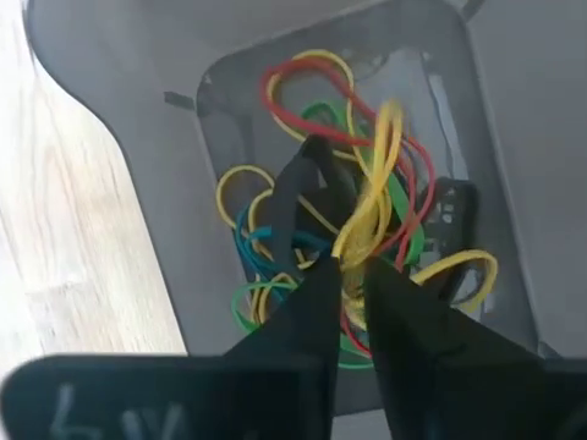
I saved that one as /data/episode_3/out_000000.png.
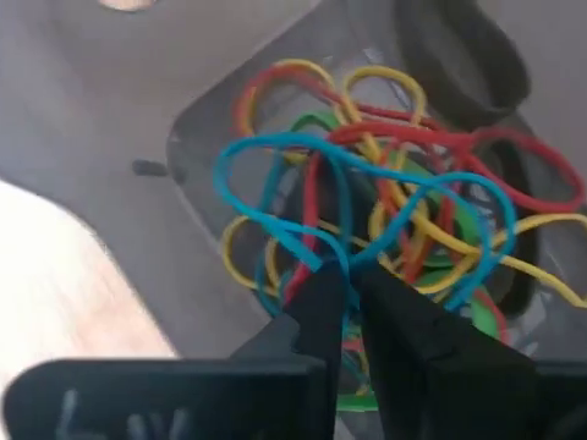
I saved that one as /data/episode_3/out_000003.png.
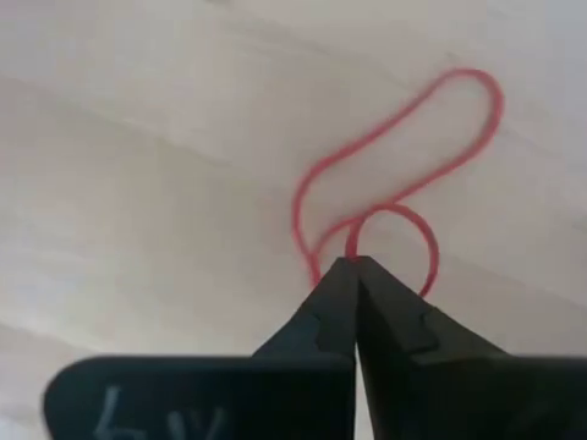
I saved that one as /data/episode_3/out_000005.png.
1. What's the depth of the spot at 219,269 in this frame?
Around 149 millimetres
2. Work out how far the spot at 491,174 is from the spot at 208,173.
Around 97 millimetres
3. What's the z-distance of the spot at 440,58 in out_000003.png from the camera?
Around 143 millimetres
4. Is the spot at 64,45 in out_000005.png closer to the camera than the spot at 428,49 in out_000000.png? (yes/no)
Yes
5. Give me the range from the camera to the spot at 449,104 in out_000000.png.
Around 161 millimetres
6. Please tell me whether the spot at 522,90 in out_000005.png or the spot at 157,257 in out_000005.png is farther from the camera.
The spot at 157,257 in out_000005.png
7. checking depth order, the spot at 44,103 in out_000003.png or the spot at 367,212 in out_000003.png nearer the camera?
The spot at 367,212 in out_000003.png
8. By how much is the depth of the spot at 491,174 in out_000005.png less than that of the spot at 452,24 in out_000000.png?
23 millimetres
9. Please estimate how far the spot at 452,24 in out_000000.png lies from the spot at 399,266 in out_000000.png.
Around 100 millimetres
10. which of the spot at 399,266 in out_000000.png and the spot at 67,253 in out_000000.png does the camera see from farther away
The spot at 67,253 in out_000000.png
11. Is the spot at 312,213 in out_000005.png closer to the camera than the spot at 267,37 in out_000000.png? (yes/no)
Yes
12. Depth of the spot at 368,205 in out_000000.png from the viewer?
Around 139 millimetres
